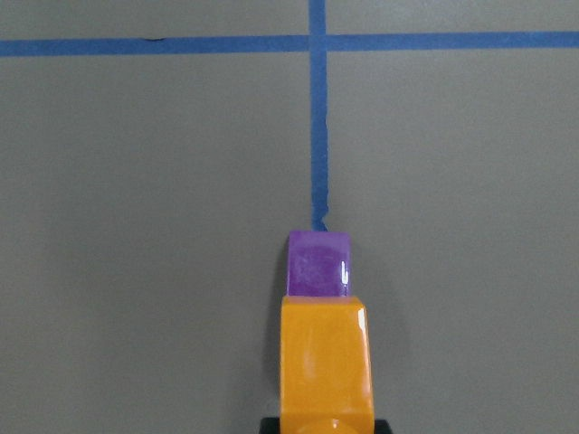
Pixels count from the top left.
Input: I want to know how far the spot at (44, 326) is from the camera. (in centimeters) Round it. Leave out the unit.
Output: 23
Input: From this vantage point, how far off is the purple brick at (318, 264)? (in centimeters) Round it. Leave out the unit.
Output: 20
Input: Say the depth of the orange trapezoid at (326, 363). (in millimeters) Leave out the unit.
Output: 147
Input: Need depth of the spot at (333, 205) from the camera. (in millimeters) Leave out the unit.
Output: 234
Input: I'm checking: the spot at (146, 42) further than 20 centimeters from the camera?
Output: yes
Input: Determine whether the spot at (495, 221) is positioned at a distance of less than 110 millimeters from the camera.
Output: no
